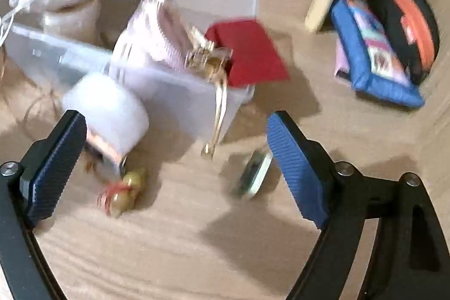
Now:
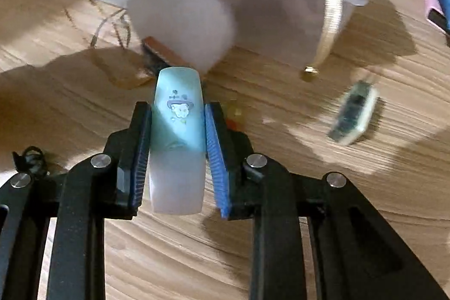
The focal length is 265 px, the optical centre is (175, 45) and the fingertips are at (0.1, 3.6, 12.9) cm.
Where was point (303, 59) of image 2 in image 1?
[204, 139]
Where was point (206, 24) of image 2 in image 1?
[123, 120]
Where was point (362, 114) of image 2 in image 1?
[256, 177]
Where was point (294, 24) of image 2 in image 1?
[195, 113]
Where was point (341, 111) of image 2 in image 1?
[242, 174]
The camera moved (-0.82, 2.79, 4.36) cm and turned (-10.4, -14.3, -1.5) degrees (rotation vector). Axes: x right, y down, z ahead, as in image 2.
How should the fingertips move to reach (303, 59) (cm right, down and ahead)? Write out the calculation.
Match in image 1: (204, 139)
Lens distortion: too large to triangulate
Depth ≈ 16.3 cm
Right of the camera ≈ 8.6 cm
Down from the camera ≈ 0.9 cm
Offset = (right, down, depth) - fingertips = (8.6, 0.9, 16.3) - (0.1, 3.6, 12.9) = (8.5, -2.7, 3.4) cm
Between the fingers? no
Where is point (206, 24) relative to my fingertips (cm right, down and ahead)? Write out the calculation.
Match in image 1: (123, 120)
Lens distortion: small
With the camera's turn undone = (123, 120) rotated by (10.4, 14.3, 1.5) degrees = (189, 69)
Shift in y = 69 - 24 = 45 px
Pixels from centre = 69 - 45 = 24 px
Depth = (focal length * move down - pixels from centre * move ahead) / shift = (265 * 2.79 - 24 * 4.36) / 45 = (739.35 - 104.64) / 45 = 634.71 / 45 = 14.1 cm
Right of the camera = (x - centre x) * depth / focal length = (206 - 175) * 14.1 / 265 = 1.6 cm
Down from the camera = (y - centre y) * depth / focal length = (24 - 45) * 14.1 / 265 = -1.1 cm
Offset = (right, down, depth) - fingertips = (1.6, -1.1, 14.1) - (0.1, 3.6, 12.9) = (1.5, -4.7, 1.2) cm
Between the fingers? no
